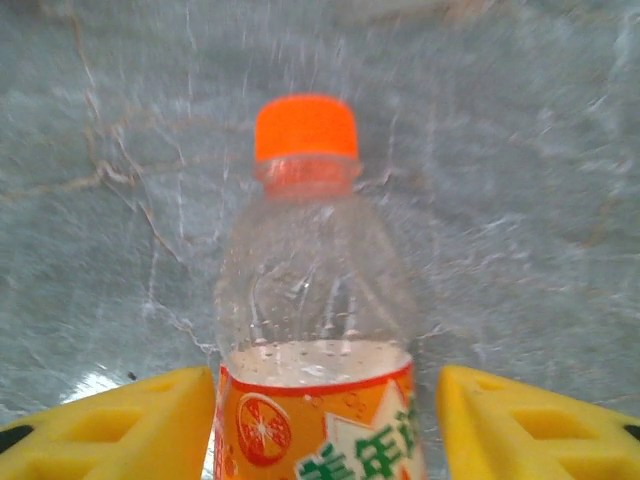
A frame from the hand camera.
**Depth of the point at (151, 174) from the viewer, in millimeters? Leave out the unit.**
143

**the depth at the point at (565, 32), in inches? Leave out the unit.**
5.9

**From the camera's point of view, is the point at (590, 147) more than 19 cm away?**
No

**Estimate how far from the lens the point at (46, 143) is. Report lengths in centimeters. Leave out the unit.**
14.4

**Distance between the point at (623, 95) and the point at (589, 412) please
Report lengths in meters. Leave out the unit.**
0.134

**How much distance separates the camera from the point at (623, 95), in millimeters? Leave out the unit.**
147

